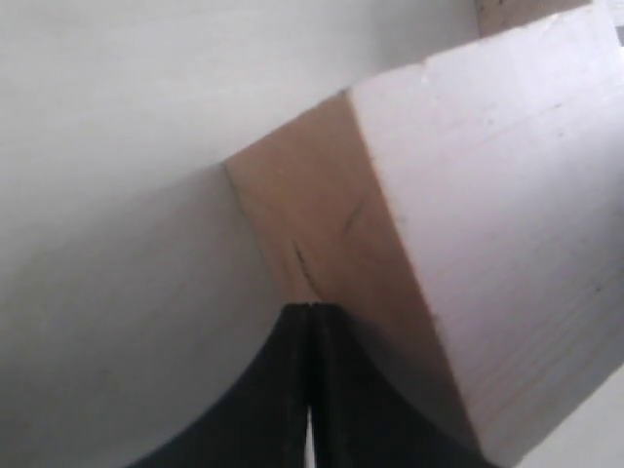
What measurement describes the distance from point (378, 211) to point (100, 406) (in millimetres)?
103

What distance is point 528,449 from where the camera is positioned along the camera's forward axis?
0.307 feet

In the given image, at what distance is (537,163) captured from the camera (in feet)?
0.328

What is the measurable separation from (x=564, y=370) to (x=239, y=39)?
13.4cm

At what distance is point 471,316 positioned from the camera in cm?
9.0

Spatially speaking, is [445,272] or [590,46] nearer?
[445,272]

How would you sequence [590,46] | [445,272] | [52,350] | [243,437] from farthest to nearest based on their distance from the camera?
[52,350] > [590,46] > [445,272] > [243,437]

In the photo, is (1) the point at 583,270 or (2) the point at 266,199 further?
(2) the point at 266,199

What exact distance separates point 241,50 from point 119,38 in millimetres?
38

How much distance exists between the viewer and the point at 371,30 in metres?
0.186

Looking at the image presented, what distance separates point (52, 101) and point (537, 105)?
12.5 centimetres

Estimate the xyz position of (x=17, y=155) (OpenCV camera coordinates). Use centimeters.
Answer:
(-7.9, -1.5, 13.1)

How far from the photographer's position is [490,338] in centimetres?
9.2

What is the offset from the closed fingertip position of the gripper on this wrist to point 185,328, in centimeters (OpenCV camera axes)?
(-4.0, 0.4, 2.8)

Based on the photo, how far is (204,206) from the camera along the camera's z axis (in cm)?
15.3

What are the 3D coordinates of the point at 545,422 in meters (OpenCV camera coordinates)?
(0.047, 0.042, 0.096)

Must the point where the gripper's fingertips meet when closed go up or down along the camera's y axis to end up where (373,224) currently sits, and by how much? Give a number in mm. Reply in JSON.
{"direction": "up", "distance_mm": 30}

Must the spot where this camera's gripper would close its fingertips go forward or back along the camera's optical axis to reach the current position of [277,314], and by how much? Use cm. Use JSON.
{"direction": "forward", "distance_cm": 4.1}

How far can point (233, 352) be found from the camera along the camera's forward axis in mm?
153

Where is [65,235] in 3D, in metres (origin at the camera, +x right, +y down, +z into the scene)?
(-0.068, 0.006, 0.135)

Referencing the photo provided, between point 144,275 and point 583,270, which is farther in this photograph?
point 144,275

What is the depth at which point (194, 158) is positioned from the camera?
0.152 m

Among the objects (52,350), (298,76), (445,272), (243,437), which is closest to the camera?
(243,437)

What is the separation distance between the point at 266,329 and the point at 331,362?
74 mm

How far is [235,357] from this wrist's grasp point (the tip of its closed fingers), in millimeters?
45

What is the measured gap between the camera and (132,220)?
14.3cm

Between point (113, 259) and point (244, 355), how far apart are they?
0.166 ft
